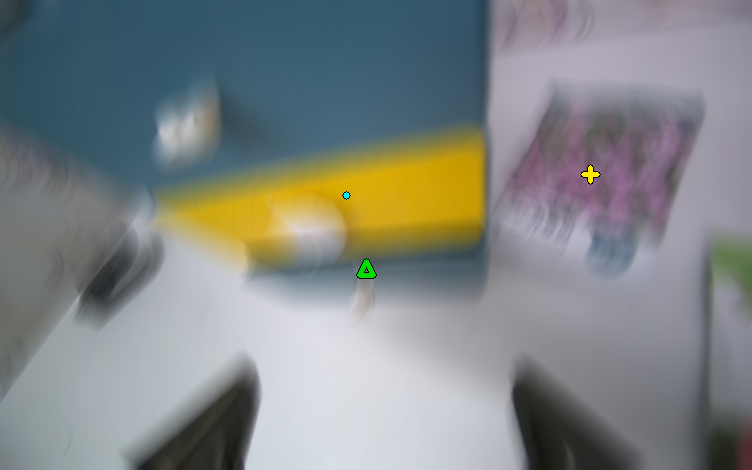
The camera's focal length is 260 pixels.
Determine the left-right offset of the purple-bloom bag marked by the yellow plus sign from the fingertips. 17.6 centimeters to the right
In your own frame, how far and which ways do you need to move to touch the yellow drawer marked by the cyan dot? 1.6 centimeters to the left / 4.7 centimeters up / 5.7 centimeters forward
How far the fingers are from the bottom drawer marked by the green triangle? around 10.2 centimeters
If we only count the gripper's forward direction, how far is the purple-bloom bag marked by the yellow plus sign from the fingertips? around 15.6 centimeters
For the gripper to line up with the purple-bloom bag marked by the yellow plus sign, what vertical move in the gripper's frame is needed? 3.1 centimeters up
